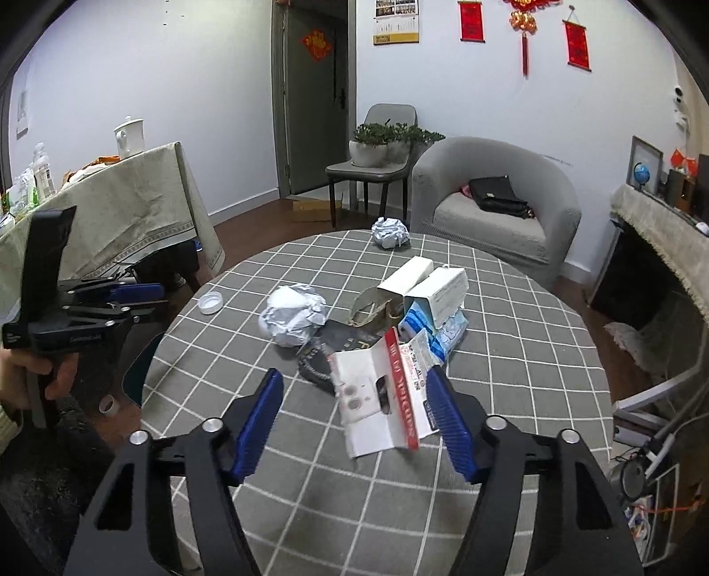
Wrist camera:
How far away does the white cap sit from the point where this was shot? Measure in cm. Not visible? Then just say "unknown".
29
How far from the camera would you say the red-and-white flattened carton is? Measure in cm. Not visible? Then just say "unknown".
18
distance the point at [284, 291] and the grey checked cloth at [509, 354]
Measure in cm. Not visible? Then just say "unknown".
22
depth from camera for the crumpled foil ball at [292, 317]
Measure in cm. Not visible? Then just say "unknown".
22
